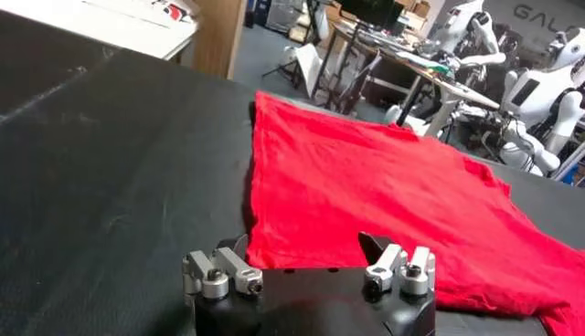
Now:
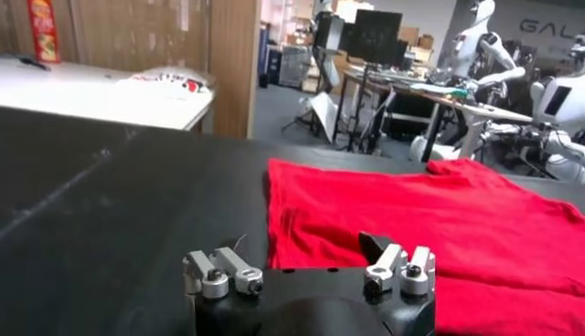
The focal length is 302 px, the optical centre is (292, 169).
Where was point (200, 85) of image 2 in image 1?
[184, 13]
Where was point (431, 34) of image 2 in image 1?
[429, 2]
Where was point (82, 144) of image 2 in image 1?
[55, 56]
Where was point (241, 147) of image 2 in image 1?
[223, 86]
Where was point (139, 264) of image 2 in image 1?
[118, 180]
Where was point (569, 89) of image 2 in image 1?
[537, 84]
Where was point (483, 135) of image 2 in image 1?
[453, 114]
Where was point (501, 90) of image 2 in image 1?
[480, 73]
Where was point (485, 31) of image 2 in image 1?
[480, 10]
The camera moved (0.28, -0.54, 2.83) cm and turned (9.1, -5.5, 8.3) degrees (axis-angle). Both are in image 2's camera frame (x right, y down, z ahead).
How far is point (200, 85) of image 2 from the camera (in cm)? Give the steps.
In image 1: (184, 13)
Lens distortion: small
Without the rotation = (184, 13) rotated by (-9.1, 5.5, -8.3) degrees = (205, 86)
Disparity in x = 205 - 200 = 5 px, too small to triangulate
Depth by eye ≈ 93.7 cm
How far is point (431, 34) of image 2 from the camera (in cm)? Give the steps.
In image 1: (429, 2)
Lens distortion: small
Without the rotation = (429, 2) rotated by (-9.1, 5.5, -8.3) degrees = (431, 35)
Disparity in y = 35 - 34 = 1 px, too small to triangulate
Depth by eye ≈ 650.5 cm
